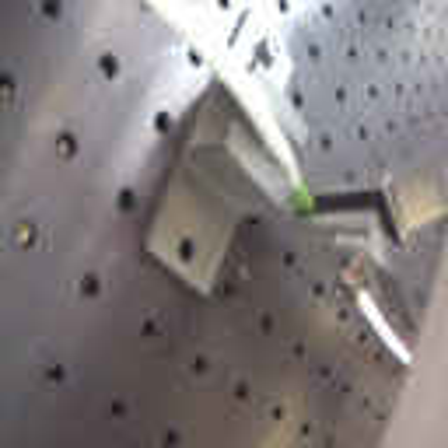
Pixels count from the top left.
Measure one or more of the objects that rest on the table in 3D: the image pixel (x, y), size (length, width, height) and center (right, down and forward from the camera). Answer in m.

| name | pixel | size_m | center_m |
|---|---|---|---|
| metal angle bracket | [222, 176] | [0.051, 0.030, 0.029] | [0.000, -0.008, 0.127] |

